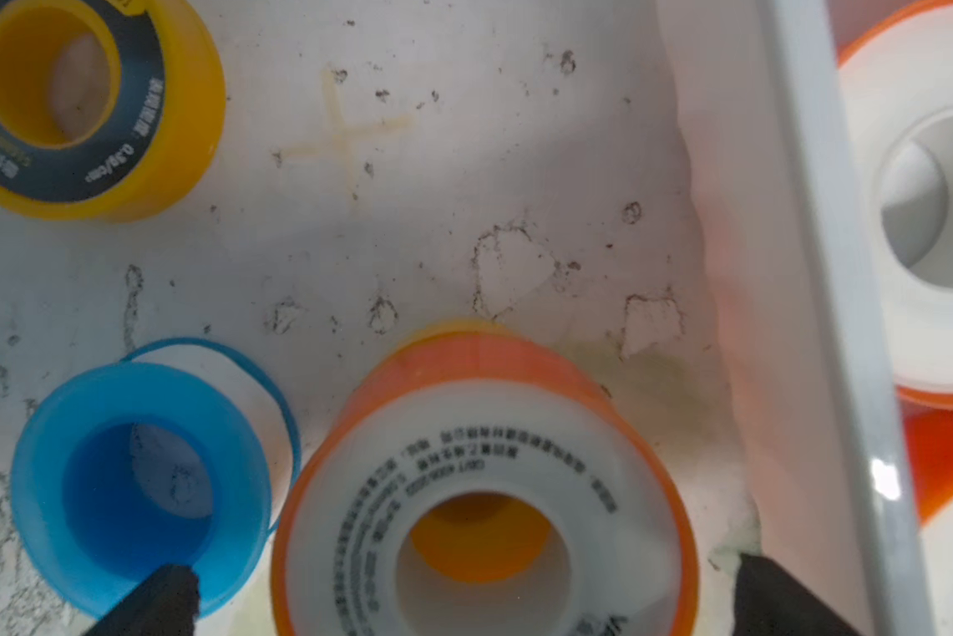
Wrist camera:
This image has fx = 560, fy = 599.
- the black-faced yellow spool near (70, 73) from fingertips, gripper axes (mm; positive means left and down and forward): (89, -64, 69)
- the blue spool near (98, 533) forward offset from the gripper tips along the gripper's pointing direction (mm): 20
